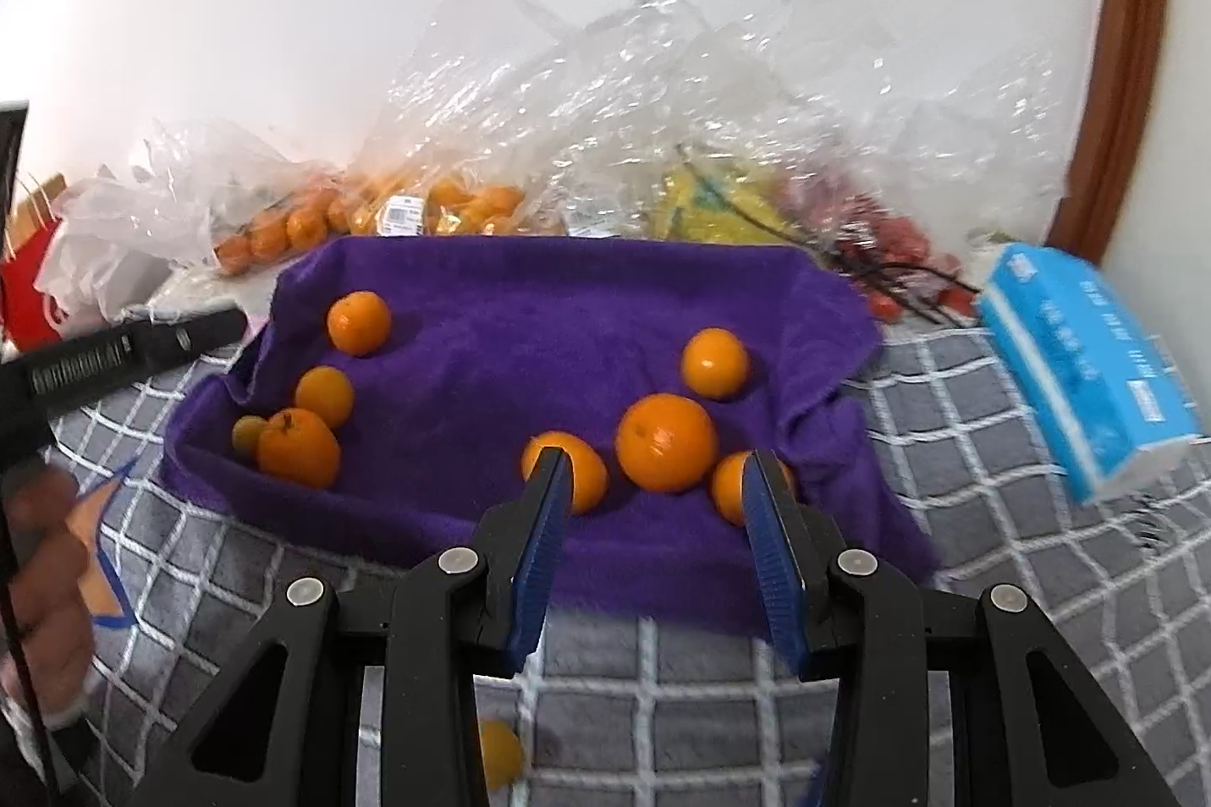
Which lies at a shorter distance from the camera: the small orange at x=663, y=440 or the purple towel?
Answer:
The small orange
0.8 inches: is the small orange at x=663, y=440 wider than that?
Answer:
Yes
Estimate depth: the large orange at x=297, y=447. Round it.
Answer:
Approx. 7 inches
